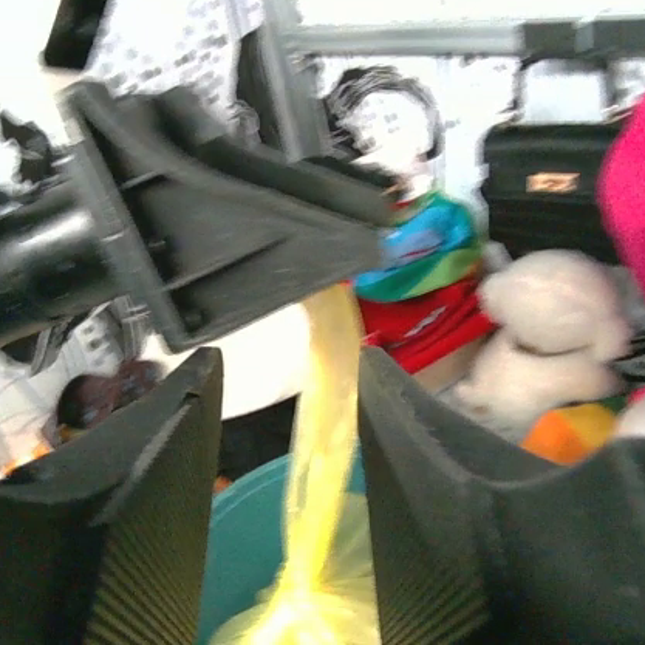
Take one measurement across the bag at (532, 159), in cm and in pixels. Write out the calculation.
True span ≈ 11.6 cm
Opposite edges: (484, 158), (600, 162)
Span in pixels = √((600 − 484)² + (162 − 158)²) = 116 px
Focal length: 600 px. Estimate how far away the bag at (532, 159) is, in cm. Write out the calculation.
Depth = focal length × true span / span in pixels = 600 × 11.6 / 116 = 60.0 cm
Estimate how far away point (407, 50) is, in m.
0.740
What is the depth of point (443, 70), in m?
0.719
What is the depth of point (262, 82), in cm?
89.0
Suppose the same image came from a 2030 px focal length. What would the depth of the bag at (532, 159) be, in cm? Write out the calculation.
Depth = focal length × true span / span in pixels = 2030 × 11.6 / 116 = 203.0 cm
